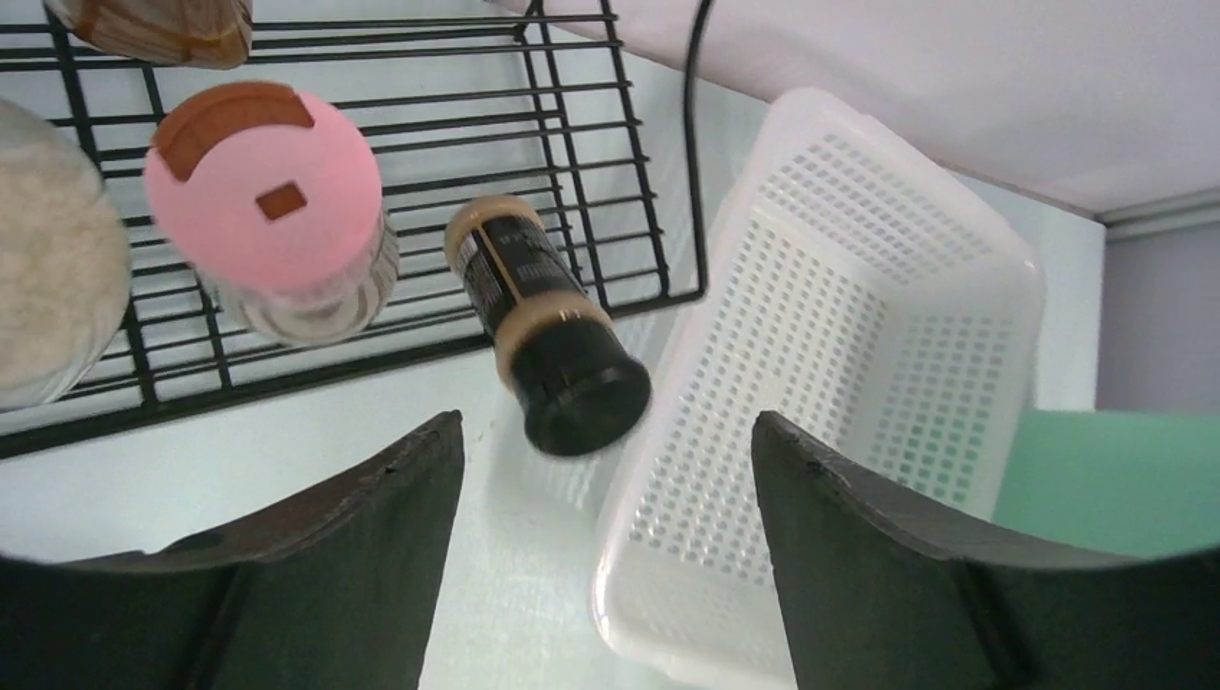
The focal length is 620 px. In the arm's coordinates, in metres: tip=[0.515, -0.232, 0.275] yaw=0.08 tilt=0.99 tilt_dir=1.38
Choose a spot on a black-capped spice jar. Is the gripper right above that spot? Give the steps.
Black-capped spice jar: pixel (577, 381)
Spot straight below the gripper: (569, 419)
Gap right in the image ~ 0.001 m
Gap up in the image ~ 0.011 m
Image right, in the arm's axes = (cos(yaw), sin(yaw)) = (cos(0.08), sin(0.08)) = (0.997, 0.080)
Image up, in the arm's axes = (-sin(yaw), cos(yaw)) = (-0.080, 0.997)
Move = gap right * image right + gap up * image up = 0.001 * (0.997, 0.080) + 0.011 * (-0.080, 0.997) = (0.000, 0.011) m
Goal = tip + move = (0.515, -0.232) + (0.000, 0.011) = (0.515, -0.221) m
Distance to move = sqrt(0.000**2 + 0.011**2) = 0.011 m
Lined up (within 0.02 m)? 0.011 < 0.02, so yes
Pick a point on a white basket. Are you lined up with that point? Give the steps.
White basket: pixel (862, 327)
Spot straight below the gripper: (569, 419)
Gap right in the image ~ 0.332 m
Gap up in the image ~ 0.059 m
Image right, in the arm's axes = (cos(yaw), sin(yaw)) = (cos(0.08), sin(0.08)) = (0.997, 0.080)
Image up, in the arm's axes = (-sin(yaw), cos(yaw)) = (-0.080, 0.997)
Move = gap right * image right + gap up * image up = 0.332 * (0.997, 0.080) + 0.059 * (-0.080, 0.997) = (0.326, 0.085) m
Goal = tip + move = (0.515, -0.232) + (0.326, 0.085) = (0.841, -0.147) m
Distance to move = sqrt(0.326**2 + 0.085**2) = 0.337 m
Lined up (within 0.02 m)? 0.337 >= 0.02, so no
